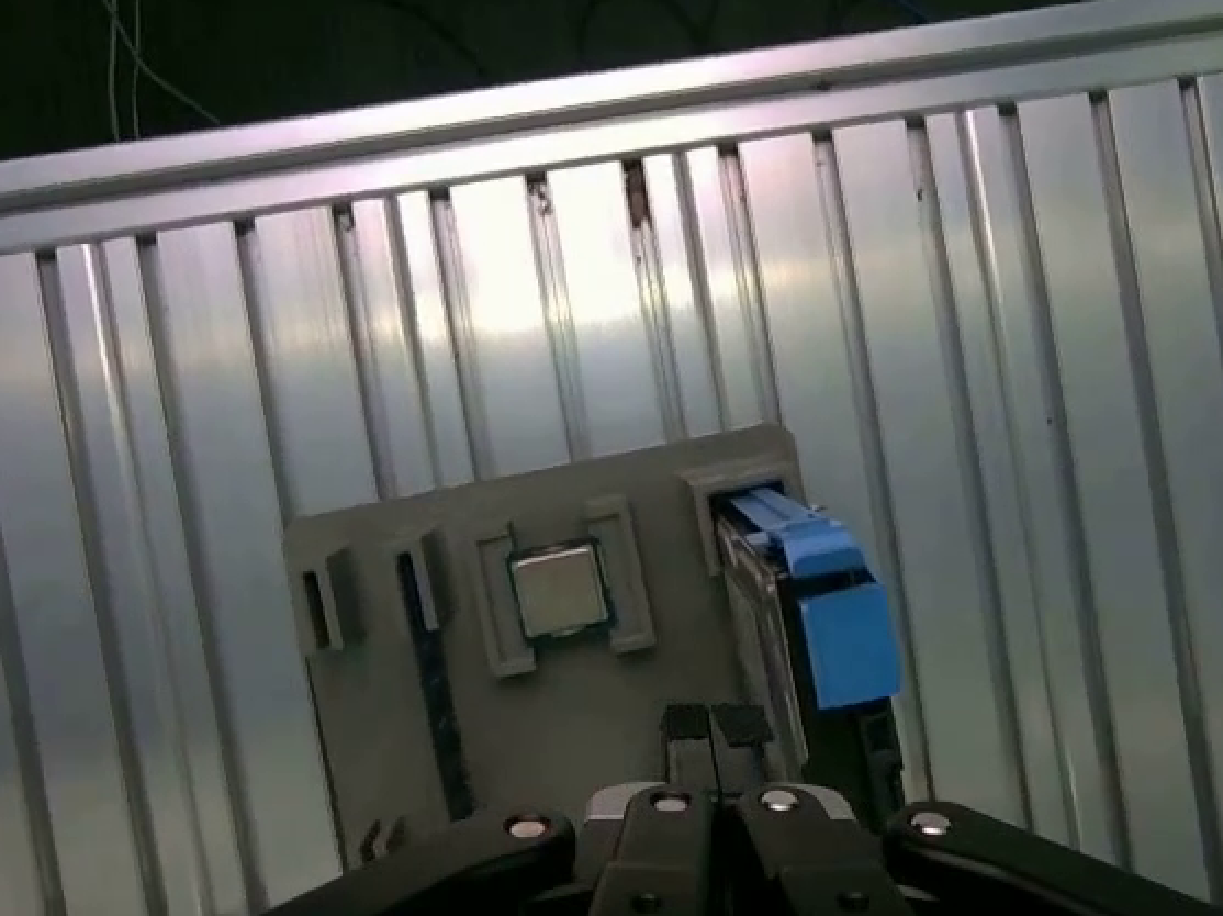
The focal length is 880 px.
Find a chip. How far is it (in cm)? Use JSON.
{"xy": [554, 587], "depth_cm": 33.6}
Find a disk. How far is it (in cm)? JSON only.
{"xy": [811, 607], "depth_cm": 20.0}
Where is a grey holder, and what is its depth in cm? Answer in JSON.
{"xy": [618, 715], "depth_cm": 35.0}
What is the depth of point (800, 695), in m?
0.20
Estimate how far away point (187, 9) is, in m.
1.16
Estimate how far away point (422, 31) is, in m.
1.17
